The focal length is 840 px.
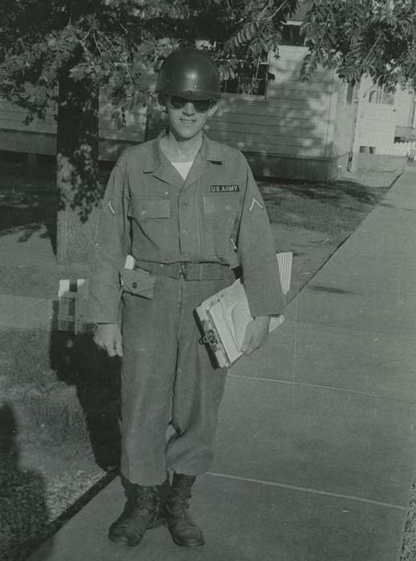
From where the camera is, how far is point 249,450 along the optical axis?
454cm

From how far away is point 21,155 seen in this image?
67.1ft

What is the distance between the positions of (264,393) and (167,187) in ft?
7.85

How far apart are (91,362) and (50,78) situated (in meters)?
2.17

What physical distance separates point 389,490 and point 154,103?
3.55 metres

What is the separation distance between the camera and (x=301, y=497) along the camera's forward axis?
4012mm

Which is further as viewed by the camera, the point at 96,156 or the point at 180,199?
the point at 96,156

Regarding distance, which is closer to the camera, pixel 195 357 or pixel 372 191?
pixel 195 357

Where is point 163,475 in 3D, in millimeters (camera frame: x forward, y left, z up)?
(3559, 189, -824)

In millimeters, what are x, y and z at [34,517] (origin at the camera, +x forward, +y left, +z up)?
(3852, 791, -1082)

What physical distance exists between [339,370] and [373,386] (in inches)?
13.6

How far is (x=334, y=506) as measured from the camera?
3.92m

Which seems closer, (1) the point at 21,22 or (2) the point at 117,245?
(2) the point at 117,245

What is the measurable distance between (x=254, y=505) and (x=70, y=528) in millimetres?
857

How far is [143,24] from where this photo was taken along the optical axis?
6844 millimetres

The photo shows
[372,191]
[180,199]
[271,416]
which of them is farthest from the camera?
[372,191]

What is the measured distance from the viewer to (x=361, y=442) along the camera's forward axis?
472 centimetres

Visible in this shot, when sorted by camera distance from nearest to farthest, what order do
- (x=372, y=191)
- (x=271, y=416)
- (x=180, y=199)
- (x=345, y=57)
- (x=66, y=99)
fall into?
1. (x=180, y=199)
2. (x=271, y=416)
3. (x=345, y=57)
4. (x=66, y=99)
5. (x=372, y=191)

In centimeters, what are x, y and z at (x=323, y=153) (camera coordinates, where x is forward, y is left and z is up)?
(1778, -243, 268)

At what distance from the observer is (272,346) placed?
6.47 meters

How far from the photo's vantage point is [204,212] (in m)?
3.38

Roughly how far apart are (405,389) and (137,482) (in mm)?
2681

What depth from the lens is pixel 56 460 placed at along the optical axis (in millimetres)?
4465
